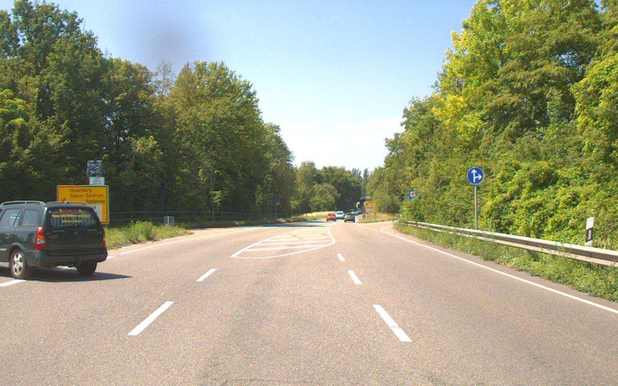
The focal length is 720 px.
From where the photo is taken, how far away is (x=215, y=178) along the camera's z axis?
256 ft

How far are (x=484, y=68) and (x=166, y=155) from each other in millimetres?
30372

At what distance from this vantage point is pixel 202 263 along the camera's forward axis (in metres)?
18.2

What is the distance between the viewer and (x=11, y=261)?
14.3 metres

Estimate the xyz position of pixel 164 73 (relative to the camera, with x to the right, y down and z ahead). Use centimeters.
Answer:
(-1322, -1039, 6541)

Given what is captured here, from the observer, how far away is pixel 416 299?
11.7 meters

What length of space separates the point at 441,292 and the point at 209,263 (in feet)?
24.0

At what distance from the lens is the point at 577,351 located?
7.58m

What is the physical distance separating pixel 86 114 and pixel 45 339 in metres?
48.5

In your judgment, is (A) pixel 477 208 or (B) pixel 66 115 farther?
(B) pixel 66 115

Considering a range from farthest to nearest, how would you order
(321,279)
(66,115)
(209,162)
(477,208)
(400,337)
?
(209,162) → (66,115) → (477,208) → (321,279) → (400,337)

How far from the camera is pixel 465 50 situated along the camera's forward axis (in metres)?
36.4

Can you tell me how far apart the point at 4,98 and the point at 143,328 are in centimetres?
4018

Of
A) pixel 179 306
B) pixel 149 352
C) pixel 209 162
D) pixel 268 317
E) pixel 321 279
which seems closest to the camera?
pixel 149 352

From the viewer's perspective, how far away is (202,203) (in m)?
69.5

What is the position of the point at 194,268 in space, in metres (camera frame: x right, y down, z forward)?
(-2.70, 1.69, 16.83)

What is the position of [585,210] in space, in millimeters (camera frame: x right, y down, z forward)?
(8587, 526, 22457)

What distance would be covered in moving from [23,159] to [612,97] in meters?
33.1

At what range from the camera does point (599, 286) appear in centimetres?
1277

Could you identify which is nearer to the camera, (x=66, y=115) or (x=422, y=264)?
(x=422, y=264)

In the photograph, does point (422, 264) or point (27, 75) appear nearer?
point (422, 264)

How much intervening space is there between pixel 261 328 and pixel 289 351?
1380 mm

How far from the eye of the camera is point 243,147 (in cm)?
7415
